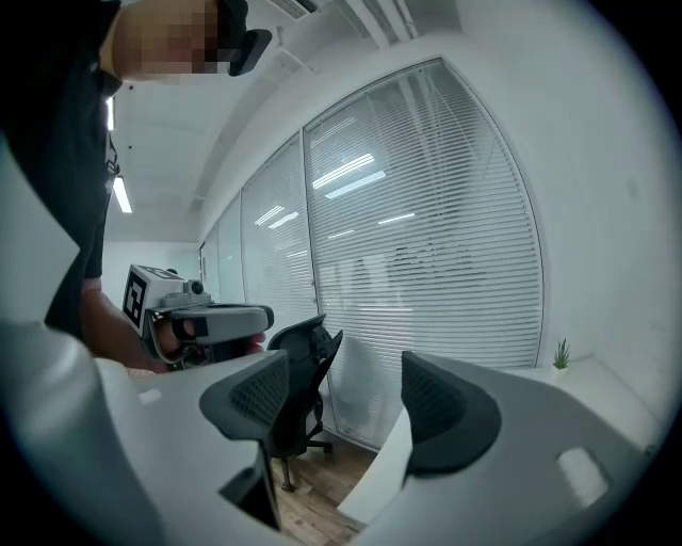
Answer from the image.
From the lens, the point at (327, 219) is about 95.2 centimeters away.
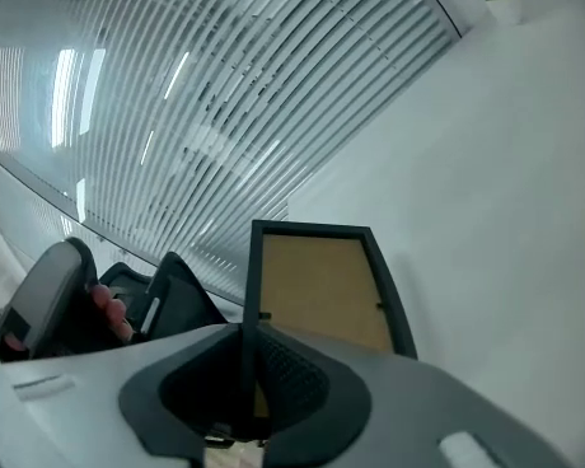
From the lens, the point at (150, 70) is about 24.8 centimeters away.
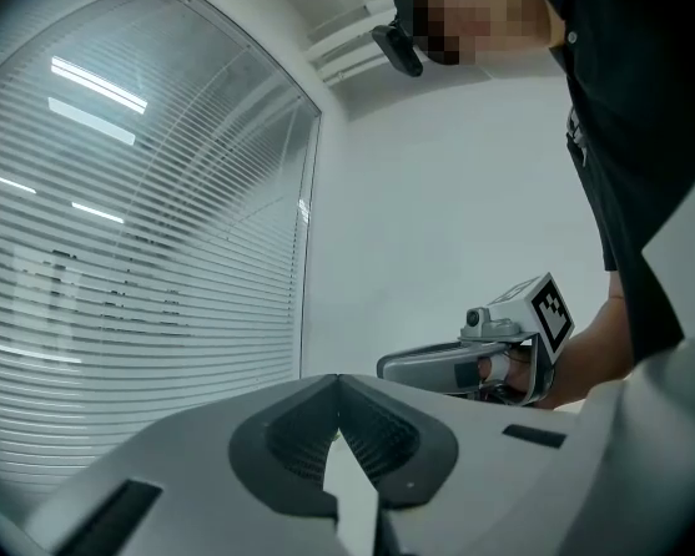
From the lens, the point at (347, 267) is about 77.7 centimeters away.
